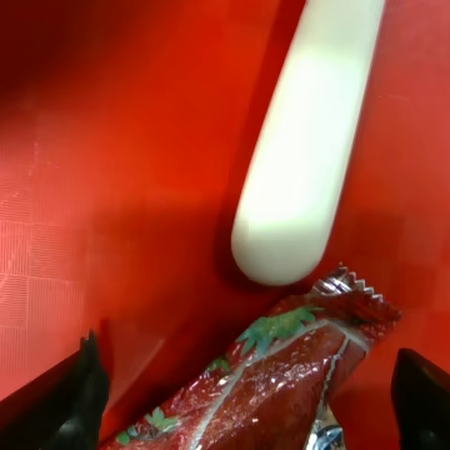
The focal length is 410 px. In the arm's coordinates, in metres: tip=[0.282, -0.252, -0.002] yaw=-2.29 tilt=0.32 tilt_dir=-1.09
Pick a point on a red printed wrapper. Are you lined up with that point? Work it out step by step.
Red printed wrapper: pixel (280, 356)
Going straight down, the gripper lands at: (245, 369)
Gap right in the picture ≈ 0.007 m
Gap up in the picture ≈ 0.006 m
Picture right, in the arm's axes = (cos(yaw), sin(yaw)) = (cos(-2.29), sin(-2.29)) = (-0.659, -0.752)
Picture up, in the arm's axes = (-sin(yaw), cos(yaw)) = (0.752, -0.659)
Move = gap right * picture right + gap up * picture up = 0.007 * (-0.659, -0.752) + 0.006 * (0.752, -0.659) = (0.000, -0.009) m
Goal = tip + move = (0.282, -0.252) + (0.000, -0.009) = (0.282, -0.261) m
Length of the move = sqrt(0.000^2 + (-0.009)^2) = 0.009 m
Lined up (within 0.02 m)? 0.009 < 0.02, so yes
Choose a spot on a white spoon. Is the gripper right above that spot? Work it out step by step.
White spoon: pixel (305, 139)
Going straight down, the gripper lands at: (245, 369)
Gap right in the picture ≈ 0.012 m
Gap up in the picture ≈ 0.053 m
Picture right, in the arm's axes = (cos(yaw), sin(yaw)) = (cos(-2.29), sin(-2.29)) = (-0.659, -0.752)
Picture up, in the arm's axes = (-sin(yaw), cos(yaw)) = (0.752, -0.659)
Move = gap right * picture right + gap up * picture up = 0.012 * (-0.659, -0.752) + 0.053 * (0.752, -0.659) = (0.032, -0.044) m
Goal = tip + move = (0.282, -0.252) + (0.032, -0.044) = (0.314, -0.296) m
Length of the move = sqrt(0.032^2 + (-0.044)^2) = 0.054 m
Lined up (within 0.02 m)? 0.054 >= 0.02, so no
